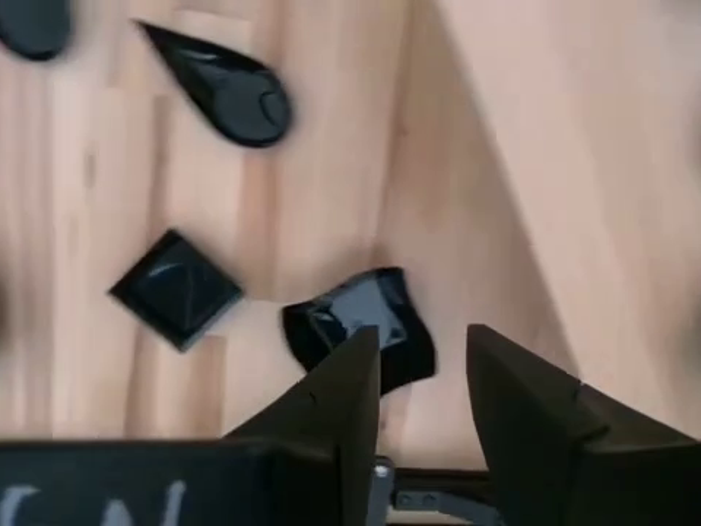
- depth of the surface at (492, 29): 16.0 cm
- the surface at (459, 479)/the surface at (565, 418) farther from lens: the surface at (459, 479)
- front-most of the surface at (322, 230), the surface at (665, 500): the surface at (665, 500)
